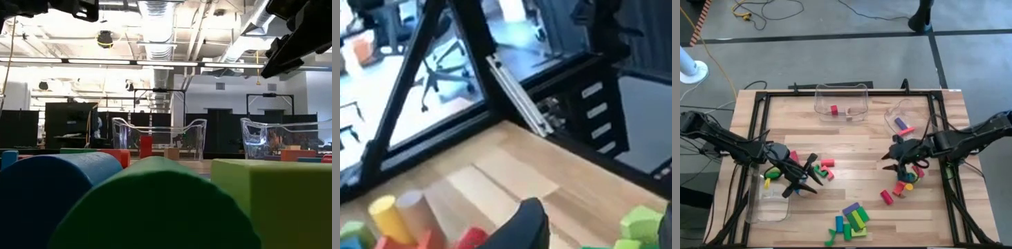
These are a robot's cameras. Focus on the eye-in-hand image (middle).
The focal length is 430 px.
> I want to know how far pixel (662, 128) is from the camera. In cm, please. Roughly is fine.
Close to 212 centimeters.
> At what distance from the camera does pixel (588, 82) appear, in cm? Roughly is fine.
The camera is 75 centimeters from pixel (588, 82).
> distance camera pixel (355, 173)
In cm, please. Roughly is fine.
Somewhere near 63 centimeters.
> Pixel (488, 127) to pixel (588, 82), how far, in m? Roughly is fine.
roughly 0.20 meters
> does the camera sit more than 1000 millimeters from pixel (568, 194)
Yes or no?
No.
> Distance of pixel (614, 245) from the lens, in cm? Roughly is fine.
38 centimeters or so.
